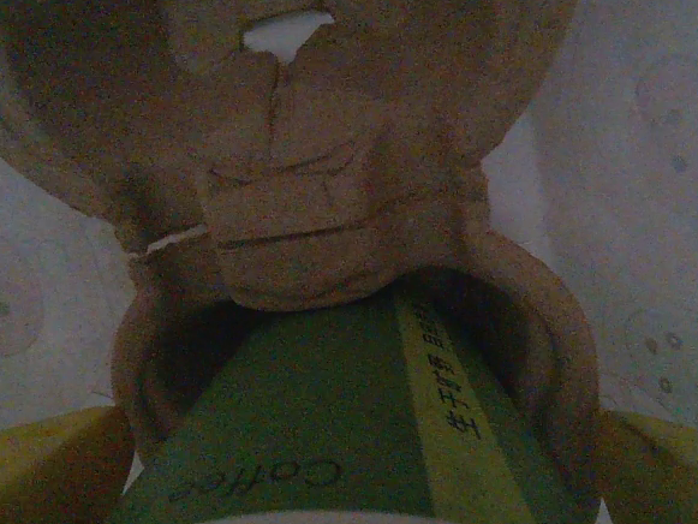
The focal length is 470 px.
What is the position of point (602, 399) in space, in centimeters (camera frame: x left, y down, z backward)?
(-7.7, 4.2, -14.0)

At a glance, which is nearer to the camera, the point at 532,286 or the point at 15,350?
the point at 532,286

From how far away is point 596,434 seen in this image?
3.69 inches

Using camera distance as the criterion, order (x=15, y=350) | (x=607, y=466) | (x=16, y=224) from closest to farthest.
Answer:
1. (x=607, y=466)
2. (x=16, y=224)
3. (x=15, y=350)

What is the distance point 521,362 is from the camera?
10.4cm

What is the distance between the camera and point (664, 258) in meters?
0.119

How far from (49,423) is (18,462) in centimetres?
1.5

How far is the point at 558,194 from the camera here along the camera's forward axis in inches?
4.54

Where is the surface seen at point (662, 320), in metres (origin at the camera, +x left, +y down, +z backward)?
(-0.086, 0.016, -0.127)

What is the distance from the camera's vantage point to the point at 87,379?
16.0 cm

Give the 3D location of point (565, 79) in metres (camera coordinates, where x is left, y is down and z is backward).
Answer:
(-0.048, -0.041, -0.104)

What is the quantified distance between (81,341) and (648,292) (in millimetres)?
170

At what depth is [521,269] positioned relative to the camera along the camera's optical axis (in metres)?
0.093

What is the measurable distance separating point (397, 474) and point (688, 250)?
10.5 centimetres

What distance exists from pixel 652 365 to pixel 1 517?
15.2cm

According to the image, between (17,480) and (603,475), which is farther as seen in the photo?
(603,475)

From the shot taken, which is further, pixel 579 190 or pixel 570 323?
pixel 579 190

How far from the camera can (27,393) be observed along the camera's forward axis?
166mm

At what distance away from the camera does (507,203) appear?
118 millimetres

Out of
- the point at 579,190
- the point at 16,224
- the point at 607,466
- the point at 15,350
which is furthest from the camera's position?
the point at 15,350

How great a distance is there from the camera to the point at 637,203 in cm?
11.4

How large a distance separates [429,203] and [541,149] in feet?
0.118
